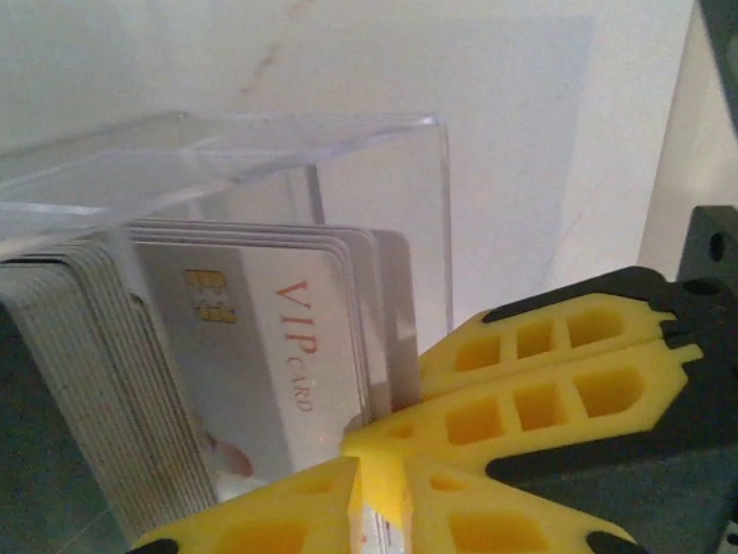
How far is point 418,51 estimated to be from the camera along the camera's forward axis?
0.646 feet

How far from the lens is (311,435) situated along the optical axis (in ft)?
0.344

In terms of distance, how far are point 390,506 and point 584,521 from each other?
44 millimetres

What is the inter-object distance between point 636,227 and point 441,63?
0.409 metres

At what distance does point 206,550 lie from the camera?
0.061 metres

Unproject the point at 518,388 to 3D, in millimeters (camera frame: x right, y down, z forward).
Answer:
(28, 21, 96)

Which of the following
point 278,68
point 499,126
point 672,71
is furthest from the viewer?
point 672,71

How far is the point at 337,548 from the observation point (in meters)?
0.061

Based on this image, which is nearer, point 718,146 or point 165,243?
point 165,243

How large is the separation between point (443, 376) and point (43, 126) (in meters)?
0.099

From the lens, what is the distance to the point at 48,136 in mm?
110

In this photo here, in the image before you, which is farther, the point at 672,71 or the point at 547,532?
the point at 672,71

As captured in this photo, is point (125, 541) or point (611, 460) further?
point (125, 541)

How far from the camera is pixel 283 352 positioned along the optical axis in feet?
0.318

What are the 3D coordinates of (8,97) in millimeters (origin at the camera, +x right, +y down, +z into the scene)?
(-71, -35, 103)

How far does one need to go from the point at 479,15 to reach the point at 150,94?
155mm

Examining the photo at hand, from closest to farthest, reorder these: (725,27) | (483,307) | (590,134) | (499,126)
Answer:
(725,27)
(499,126)
(483,307)
(590,134)

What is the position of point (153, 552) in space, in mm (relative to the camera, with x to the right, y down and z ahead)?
(-25, 32, 60)

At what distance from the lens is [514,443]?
86mm

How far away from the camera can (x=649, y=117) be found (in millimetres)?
470

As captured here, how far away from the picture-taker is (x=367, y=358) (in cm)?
9.7

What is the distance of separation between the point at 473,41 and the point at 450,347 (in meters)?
0.158

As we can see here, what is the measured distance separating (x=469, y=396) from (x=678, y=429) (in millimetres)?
36
